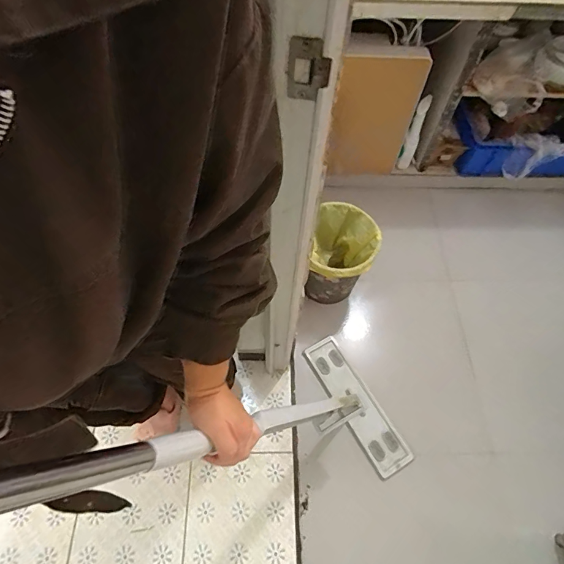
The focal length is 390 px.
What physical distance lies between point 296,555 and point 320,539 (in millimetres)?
256

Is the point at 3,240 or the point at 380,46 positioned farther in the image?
the point at 380,46

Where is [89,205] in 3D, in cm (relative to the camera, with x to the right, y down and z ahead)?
(-8.9, -3.5, 17.9)

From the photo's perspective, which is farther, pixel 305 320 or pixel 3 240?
pixel 305 320

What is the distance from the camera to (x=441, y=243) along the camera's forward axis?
1665 millimetres

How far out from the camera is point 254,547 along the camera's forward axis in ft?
3.469

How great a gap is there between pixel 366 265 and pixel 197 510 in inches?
33.61

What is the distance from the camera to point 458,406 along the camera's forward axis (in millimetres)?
1490

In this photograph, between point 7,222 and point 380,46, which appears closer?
point 7,222

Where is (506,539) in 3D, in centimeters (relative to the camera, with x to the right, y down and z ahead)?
(74.6, 85.8, 129.0)

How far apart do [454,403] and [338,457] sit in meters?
0.497

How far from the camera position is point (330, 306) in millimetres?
1419

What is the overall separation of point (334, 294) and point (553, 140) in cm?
98.9

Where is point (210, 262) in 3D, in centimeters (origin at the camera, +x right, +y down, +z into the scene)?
(-6.3, -1.7, 34.4)

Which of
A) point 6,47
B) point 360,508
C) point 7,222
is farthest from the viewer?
point 360,508

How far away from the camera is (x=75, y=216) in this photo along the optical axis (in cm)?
17.6

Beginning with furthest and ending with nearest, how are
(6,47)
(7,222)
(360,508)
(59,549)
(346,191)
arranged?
(346,191) > (360,508) > (59,549) > (7,222) > (6,47)

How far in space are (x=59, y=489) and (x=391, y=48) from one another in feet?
4.673

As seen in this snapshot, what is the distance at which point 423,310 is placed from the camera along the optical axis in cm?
158.3

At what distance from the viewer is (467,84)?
129.0 centimetres

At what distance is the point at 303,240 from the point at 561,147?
1346 millimetres

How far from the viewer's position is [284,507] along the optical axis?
3.641 feet

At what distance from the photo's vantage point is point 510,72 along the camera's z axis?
1361mm
